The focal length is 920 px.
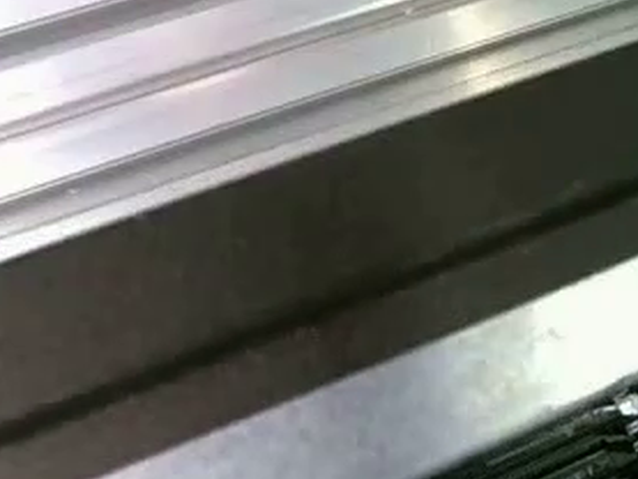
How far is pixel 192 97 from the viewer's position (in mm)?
232

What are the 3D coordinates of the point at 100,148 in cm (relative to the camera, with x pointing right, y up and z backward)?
(-5.2, 2.2, -22.8)

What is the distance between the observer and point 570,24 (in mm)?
241

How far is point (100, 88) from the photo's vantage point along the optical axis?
0.759ft

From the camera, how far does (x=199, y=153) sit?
229mm

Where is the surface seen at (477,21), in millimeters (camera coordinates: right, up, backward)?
(43, 58, -240)

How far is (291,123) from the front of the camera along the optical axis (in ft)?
0.759

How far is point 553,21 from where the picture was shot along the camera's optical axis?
0.791ft

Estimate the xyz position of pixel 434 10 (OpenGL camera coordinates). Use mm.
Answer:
(31, 61, -241)

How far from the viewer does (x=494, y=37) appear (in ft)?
0.785

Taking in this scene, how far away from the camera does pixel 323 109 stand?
0.233 metres

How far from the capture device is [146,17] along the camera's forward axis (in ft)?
0.773
